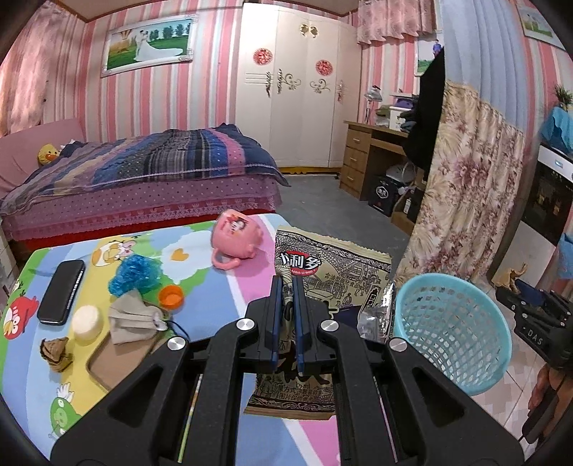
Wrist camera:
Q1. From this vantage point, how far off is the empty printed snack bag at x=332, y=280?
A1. 132 mm

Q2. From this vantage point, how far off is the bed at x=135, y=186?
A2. 888 mm

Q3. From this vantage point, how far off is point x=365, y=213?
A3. 1816 mm

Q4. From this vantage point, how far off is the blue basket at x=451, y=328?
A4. 339 mm

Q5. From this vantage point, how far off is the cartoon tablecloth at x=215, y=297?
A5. 302 mm

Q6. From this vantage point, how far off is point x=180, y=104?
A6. 2292 mm

